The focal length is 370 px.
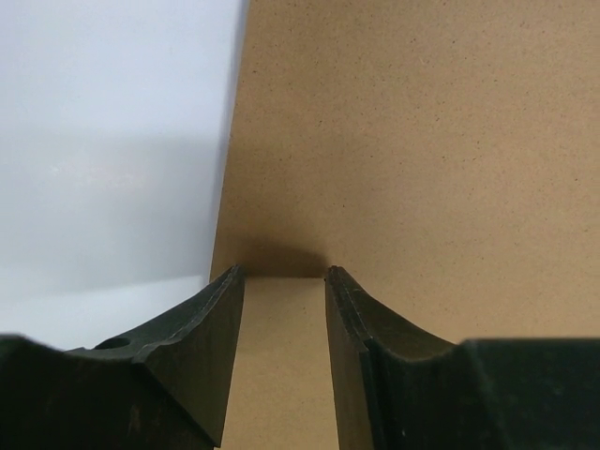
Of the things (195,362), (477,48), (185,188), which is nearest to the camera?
(195,362)

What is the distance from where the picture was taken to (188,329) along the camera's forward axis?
83mm

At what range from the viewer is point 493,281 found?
0.162 meters

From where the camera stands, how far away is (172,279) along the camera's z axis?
16.6 cm

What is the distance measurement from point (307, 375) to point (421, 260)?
0.083m

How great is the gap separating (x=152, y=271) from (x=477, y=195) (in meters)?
0.140

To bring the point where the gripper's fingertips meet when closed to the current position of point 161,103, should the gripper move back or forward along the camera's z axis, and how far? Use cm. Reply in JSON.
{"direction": "back", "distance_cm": 2.0}

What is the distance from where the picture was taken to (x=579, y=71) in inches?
5.07

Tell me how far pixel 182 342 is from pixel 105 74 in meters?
0.097

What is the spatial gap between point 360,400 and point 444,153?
103mm

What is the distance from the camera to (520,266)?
0.160 m

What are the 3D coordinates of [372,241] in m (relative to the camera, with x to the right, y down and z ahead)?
(0.029, 0.005, 0.152)

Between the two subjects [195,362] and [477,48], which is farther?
[477,48]

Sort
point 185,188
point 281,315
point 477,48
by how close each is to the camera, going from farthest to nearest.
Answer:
point 281,315
point 185,188
point 477,48

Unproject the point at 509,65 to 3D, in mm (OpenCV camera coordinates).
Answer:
(72, -57, 127)

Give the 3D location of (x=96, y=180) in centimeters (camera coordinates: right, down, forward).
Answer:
(-7.8, -1.8, 13.7)

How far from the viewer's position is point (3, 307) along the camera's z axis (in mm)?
154

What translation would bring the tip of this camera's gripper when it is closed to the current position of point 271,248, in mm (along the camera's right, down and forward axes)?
(-7, -11, 5)

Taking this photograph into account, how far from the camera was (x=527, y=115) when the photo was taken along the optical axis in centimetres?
13.3

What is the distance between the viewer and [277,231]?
0.494 ft

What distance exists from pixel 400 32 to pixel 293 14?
36 millimetres

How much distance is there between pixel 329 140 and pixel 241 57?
4.2 centimetres

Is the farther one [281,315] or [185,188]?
[281,315]

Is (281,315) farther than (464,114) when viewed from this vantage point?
Yes

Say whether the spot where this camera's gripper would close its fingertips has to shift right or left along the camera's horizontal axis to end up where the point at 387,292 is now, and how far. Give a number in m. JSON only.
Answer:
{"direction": "right", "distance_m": 0.044}

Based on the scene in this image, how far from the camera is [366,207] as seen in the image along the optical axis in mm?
146

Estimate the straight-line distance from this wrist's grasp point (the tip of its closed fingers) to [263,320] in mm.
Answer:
33
